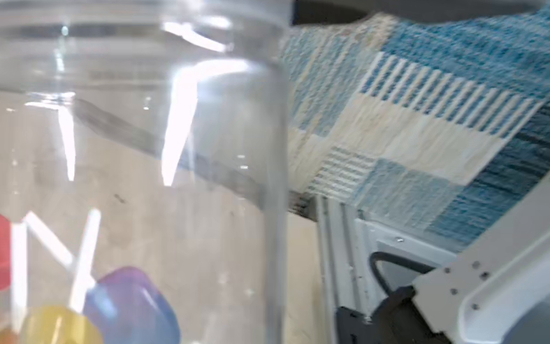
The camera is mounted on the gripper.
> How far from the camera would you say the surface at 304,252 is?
28.2 inches.
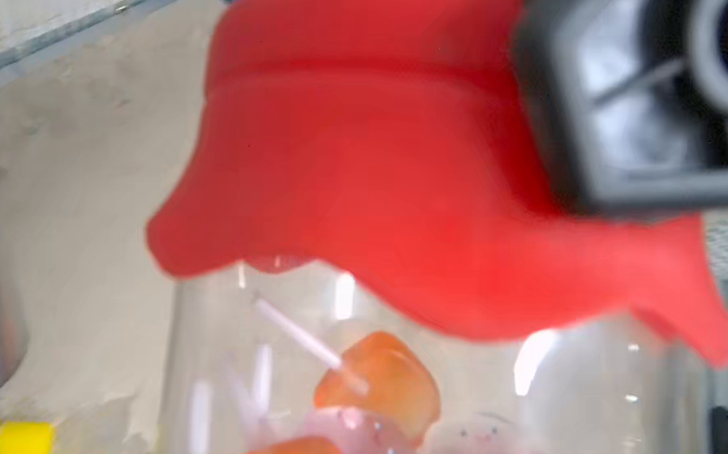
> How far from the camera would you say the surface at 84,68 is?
20.7 inches.
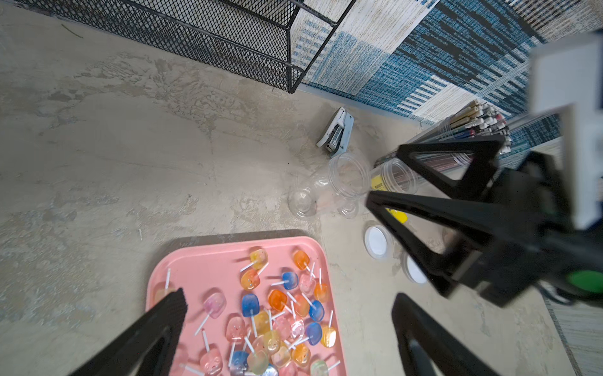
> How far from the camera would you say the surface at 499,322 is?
18.8 inches.
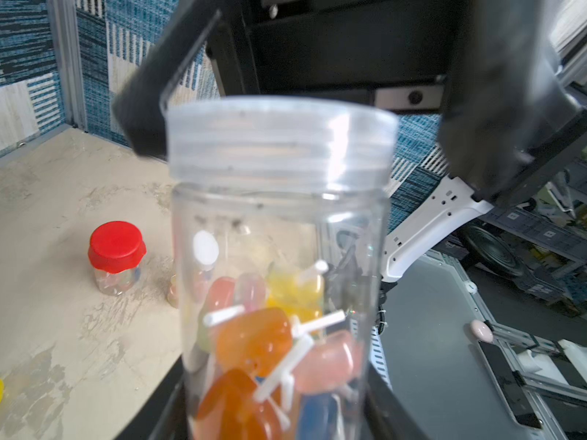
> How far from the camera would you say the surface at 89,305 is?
13.9 inches.
